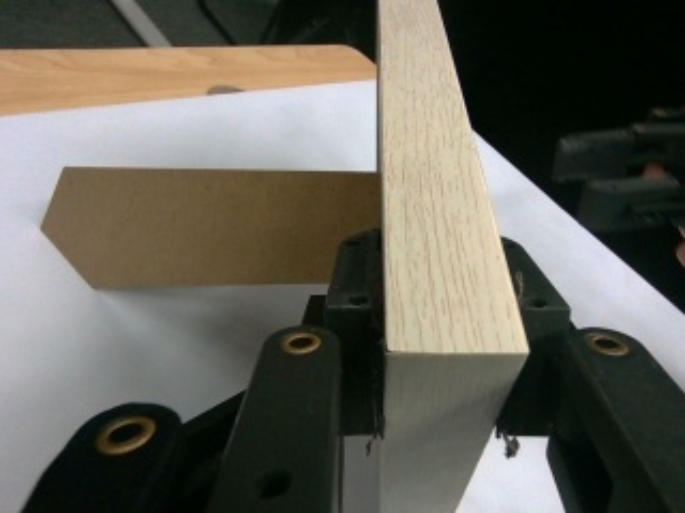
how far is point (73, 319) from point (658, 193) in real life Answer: around 11 in
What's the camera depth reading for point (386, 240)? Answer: around 3 in
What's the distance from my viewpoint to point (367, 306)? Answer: around 3 in
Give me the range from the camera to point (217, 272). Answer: around 10 in
